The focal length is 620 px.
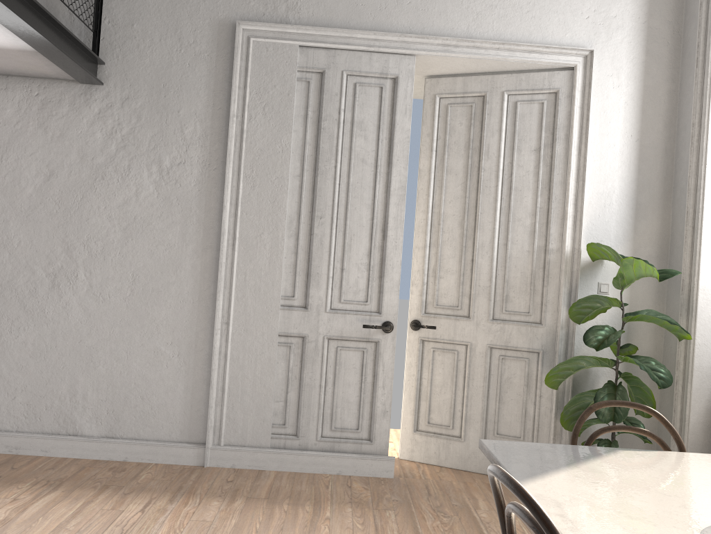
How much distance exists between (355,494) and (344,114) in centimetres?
244

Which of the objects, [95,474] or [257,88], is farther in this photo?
[257,88]

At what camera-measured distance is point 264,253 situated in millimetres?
4079

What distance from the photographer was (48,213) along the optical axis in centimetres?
405

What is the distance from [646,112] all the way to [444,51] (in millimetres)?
1428

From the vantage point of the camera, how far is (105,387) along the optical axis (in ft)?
13.3

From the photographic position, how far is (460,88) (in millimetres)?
4437

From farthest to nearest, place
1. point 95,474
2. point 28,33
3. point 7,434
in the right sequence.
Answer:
point 7,434
point 95,474
point 28,33

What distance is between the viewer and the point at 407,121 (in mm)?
4134

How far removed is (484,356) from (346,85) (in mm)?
2087

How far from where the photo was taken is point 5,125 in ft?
13.3

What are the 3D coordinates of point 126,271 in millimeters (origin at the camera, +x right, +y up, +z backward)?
(-1513, 5, -4059)

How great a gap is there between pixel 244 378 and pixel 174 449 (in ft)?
2.11

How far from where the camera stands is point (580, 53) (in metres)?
4.11

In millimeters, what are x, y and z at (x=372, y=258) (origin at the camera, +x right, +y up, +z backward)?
(114, 94, -4130)

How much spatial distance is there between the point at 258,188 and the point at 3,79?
181 centimetres

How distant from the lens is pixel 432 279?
4485mm

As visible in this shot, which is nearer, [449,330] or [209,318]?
[209,318]

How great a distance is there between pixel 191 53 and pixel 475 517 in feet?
11.1

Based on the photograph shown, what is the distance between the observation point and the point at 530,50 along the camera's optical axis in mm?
4112

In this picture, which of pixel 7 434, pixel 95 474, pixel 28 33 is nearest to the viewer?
pixel 28 33

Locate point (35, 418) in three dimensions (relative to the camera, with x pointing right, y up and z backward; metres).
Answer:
(-2.10, -0.96, -4.03)
